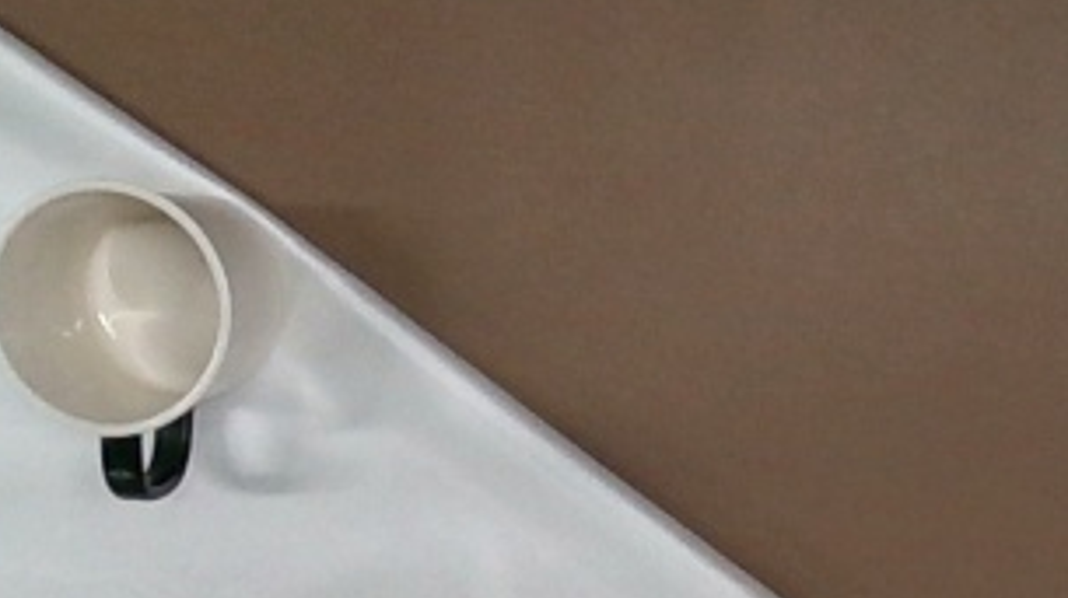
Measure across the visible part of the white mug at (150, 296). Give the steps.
Real span ≈ 10.6 cm
Edges: (42, 405), (243, 204)
Apparent span = √((243 − 42)² + (405 − 204)²) = 284 px
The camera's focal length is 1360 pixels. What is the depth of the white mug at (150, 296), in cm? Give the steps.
Distance = focal length × real span ÷ apparent span = 1360 × 10.6 ÷ 284 = 50.8 cm
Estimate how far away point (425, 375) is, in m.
0.54
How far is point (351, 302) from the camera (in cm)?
53.0
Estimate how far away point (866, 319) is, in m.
0.54
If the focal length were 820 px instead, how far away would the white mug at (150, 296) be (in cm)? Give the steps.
Distance = focal length × real span ÷ apparent span = 820 × 10.6 ÷ 284 = 30.6 cm
